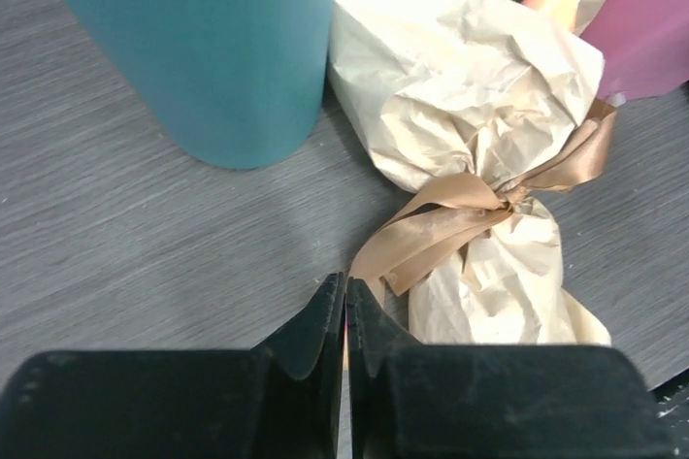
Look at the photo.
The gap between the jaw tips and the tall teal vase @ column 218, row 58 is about 0.08 m.
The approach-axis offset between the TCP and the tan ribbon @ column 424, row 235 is 0.06 m.
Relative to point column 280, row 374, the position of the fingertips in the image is higher.
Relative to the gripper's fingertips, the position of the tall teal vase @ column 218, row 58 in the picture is higher.
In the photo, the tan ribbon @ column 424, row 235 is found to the right of the gripper.
